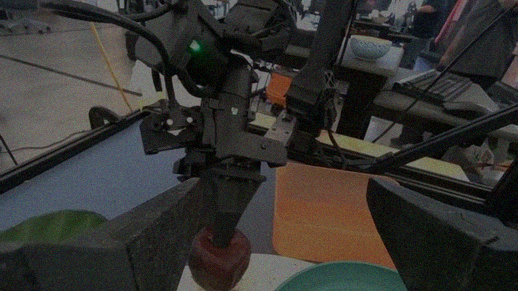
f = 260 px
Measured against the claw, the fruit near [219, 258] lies left.
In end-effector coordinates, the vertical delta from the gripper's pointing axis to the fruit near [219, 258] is 5.1 inches down.
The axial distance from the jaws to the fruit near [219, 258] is 4.0 inches.
